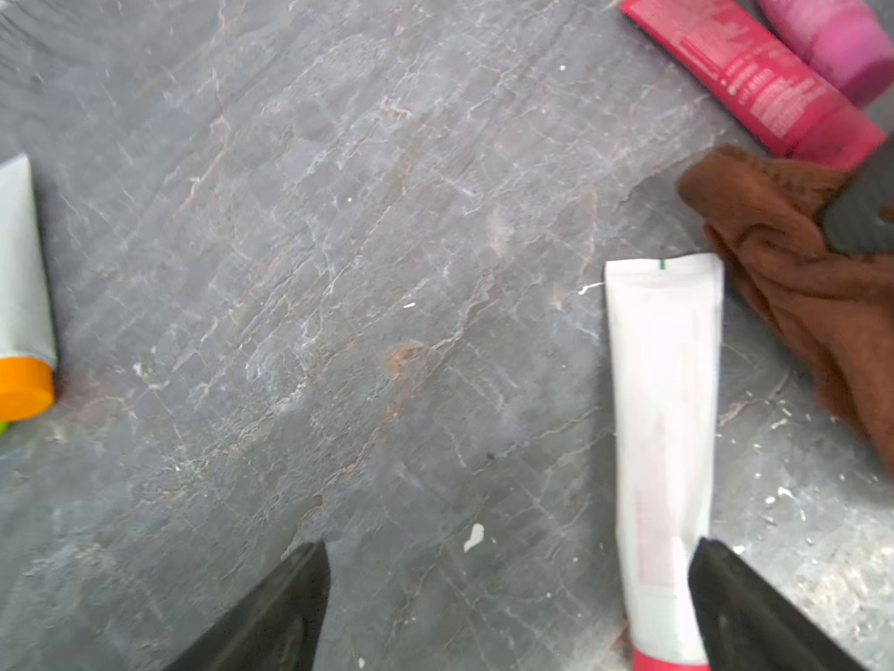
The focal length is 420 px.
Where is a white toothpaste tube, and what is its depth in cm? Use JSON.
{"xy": [664, 295], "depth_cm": 18.4}
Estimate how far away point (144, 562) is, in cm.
20.0
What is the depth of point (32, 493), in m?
0.219
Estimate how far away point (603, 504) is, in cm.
17.4
